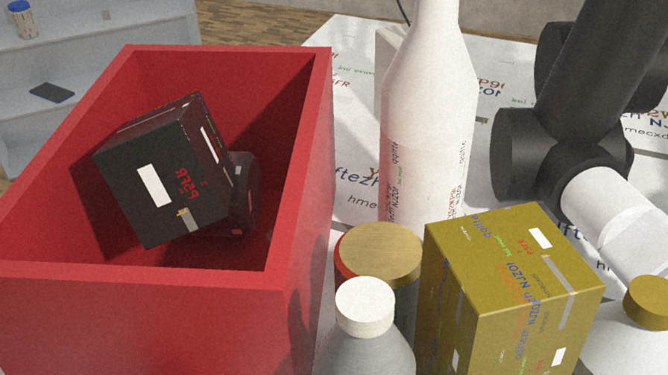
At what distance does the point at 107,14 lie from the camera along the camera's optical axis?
1.943 metres

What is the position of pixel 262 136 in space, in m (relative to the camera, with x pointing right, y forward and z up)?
(-0.074, 0.610, 0.053)

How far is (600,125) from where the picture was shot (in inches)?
20.24

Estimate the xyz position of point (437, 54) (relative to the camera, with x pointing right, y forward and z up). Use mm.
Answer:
(74, 421, 95)

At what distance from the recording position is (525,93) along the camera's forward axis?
80.9 cm

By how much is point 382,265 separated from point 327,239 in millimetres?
183

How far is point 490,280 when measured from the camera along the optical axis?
0.969 feet

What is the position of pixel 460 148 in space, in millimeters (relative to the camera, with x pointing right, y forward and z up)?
(99, 463, 31)

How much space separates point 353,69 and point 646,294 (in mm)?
613

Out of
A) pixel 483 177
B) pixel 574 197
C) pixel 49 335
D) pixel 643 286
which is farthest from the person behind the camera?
pixel 483 177

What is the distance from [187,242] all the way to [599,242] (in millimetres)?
379

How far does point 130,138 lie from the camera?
40.7 centimetres

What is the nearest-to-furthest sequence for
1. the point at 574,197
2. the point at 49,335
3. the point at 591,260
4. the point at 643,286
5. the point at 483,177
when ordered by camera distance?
1. the point at 643,286
2. the point at 49,335
3. the point at 574,197
4. the point at 591,260
5. the point at 483,177

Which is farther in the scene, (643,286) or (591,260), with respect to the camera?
(591,260)

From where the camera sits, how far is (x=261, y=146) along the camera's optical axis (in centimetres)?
61.8

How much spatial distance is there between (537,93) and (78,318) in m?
0.499

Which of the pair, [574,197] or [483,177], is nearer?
[574,197]

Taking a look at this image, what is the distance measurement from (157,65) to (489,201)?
0.368 m

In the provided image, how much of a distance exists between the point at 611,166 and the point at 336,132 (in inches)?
13.39

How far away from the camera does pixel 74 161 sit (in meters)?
0.458

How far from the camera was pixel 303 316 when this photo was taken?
41.5cm

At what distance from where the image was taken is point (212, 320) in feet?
1.131

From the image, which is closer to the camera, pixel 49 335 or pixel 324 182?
pixel 49 335
